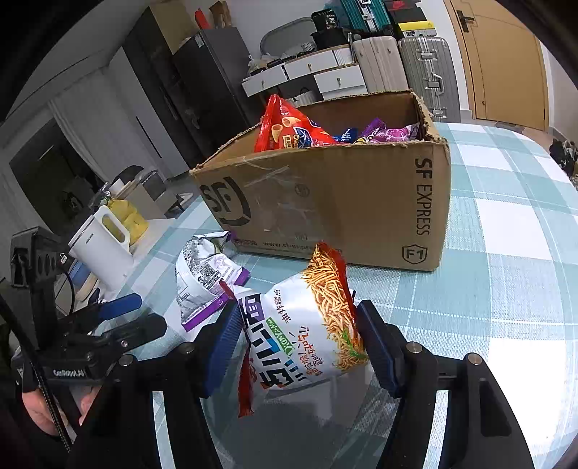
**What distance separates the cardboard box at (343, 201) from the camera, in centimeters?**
Around 13.0 cm

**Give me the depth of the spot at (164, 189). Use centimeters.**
Around 166.7 cm

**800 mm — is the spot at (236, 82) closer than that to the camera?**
No

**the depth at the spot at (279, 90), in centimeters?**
Around 176.5 cm

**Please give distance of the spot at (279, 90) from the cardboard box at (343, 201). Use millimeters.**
Around 2269 mm

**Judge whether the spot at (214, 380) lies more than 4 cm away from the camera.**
Yes

